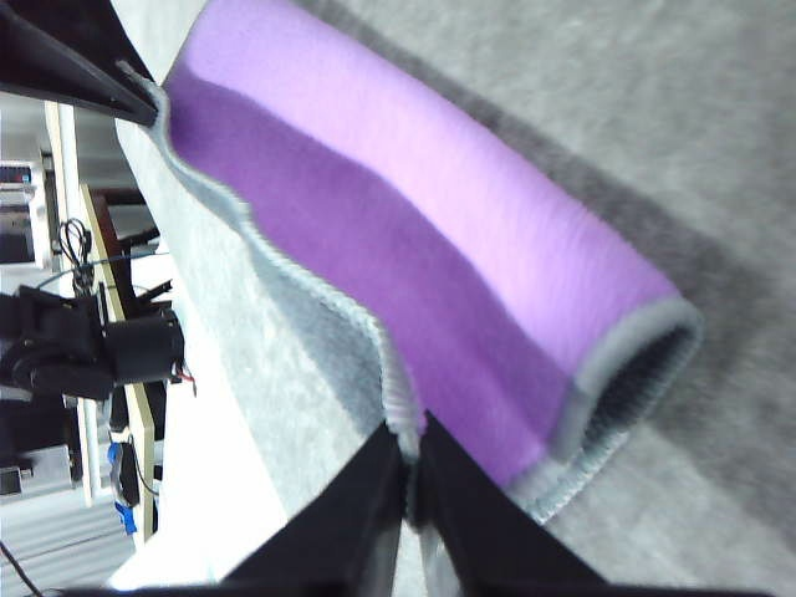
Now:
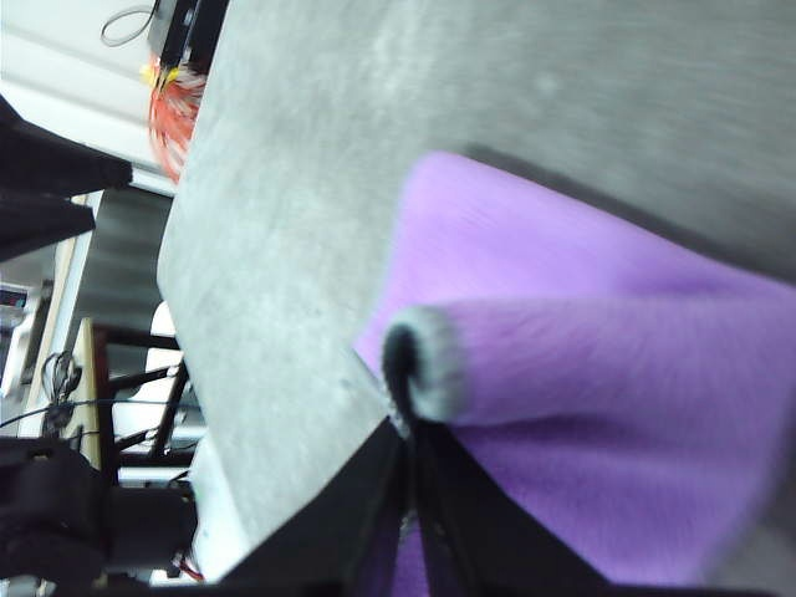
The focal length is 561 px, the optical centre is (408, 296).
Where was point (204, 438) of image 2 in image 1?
[174, 273]
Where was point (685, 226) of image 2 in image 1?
[389, 44]
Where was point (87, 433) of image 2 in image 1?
[107, 287]
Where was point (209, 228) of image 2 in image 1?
hidden
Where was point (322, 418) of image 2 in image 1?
[233, 243]
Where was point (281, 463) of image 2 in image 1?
[218, 283]
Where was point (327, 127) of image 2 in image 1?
out of view
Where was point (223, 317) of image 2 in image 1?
[163, 167]
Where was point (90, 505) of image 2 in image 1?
[88, 337]
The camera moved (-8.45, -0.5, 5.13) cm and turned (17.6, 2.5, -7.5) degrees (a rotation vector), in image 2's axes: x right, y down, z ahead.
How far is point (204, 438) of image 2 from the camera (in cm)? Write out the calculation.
Same point in image 1: (174, 273)
Lens distortion: small
With the camera's turn undone = (174, 273) rotated by (-17.6, -2.5, 7.5) degrees = (131, 416)
Parallax in x = 131 - 204 = -73 px
Pixels from centre = 131 - 408 = -277 px
Depth = (focal length · move right - pixels from centre · move ahead) / parallax = (561 · (-8.45) - (-277) · 5.13) / (-73) = (-4740.45 - (-1421.01)) / (-73) = -3319.44 / (-73) = 45.5 cm
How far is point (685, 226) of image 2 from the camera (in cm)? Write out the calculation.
Same point in image 1: (389, 44)
Lens distortion: small
With the camera's turn undone = (389, 44) rotated by (-17.6, -2.5, 7.5) degrees = (387, 229)
Parallax in x = 387 - 685 = -298 px
Pixels from centre = 387 - 408 = -21 px
Depth = (focal length · move right - pixels from centre · move ahead) / parallax = (561 · (-8.45) - (-21) · 5.13) / (-298) = (-4740.45 - (-107.73)) / (-298) = -4632.72 / (-298) = 15.5 cm
